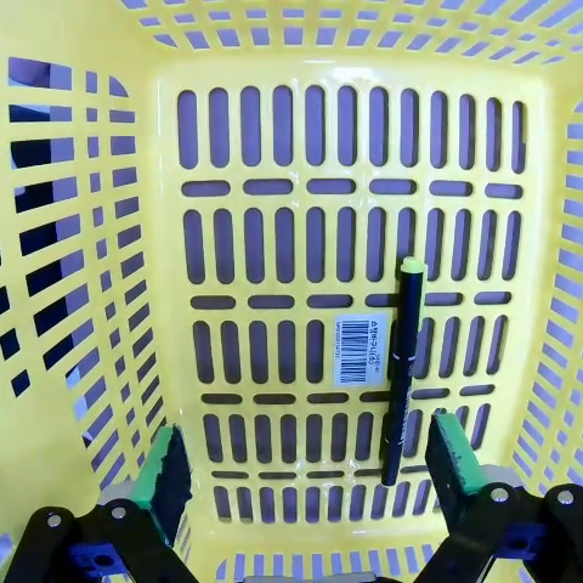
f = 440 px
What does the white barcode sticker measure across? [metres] 0.025 m
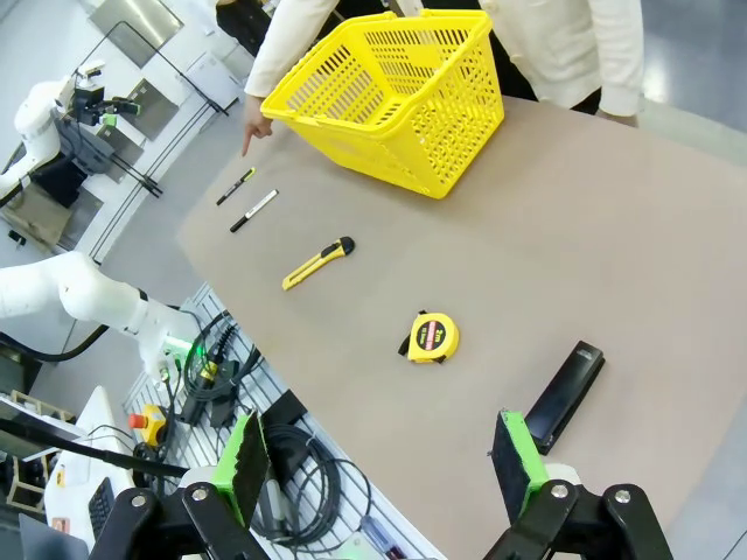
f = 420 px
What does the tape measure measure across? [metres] 0.060 m
